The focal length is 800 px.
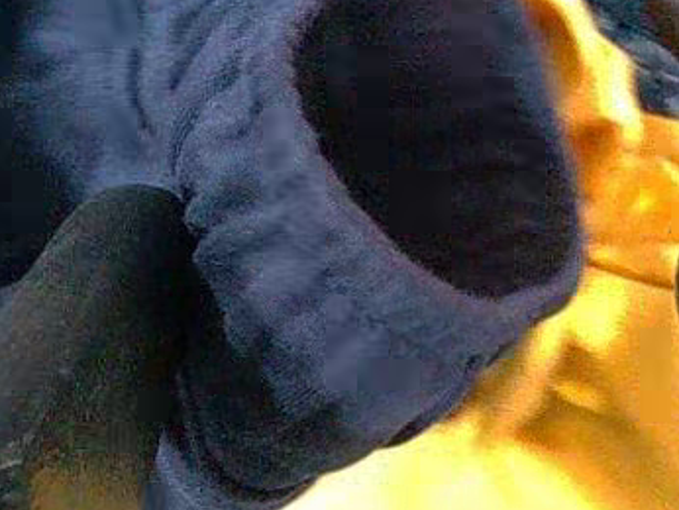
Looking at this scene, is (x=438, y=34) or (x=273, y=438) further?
(x=438, y=34)

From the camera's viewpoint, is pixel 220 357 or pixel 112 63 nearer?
pixel 220 357

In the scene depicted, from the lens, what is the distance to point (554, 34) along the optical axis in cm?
16.5

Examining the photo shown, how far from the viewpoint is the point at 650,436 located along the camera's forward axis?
144 millimetres

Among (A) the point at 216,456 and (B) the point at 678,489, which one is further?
(B) the point at 678,489

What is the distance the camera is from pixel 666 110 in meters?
0.230

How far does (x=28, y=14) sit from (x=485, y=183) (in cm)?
8.1

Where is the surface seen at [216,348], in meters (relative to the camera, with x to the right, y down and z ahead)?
(-0.013, 0.010, 0.088)

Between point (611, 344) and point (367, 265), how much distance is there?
0.088m

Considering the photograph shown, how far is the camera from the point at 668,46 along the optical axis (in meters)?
0.278

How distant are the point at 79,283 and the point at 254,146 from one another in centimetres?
2.2

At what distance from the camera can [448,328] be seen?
7.8cm

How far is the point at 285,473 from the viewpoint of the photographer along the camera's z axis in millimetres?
90

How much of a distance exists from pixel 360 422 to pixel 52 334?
3.2 cm

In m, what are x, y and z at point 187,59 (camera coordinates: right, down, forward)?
(-0.020, -0.025, 0.102)

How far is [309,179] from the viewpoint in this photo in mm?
79

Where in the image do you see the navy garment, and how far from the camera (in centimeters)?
(154, 28), 11.3 centimeters

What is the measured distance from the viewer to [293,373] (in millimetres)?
83
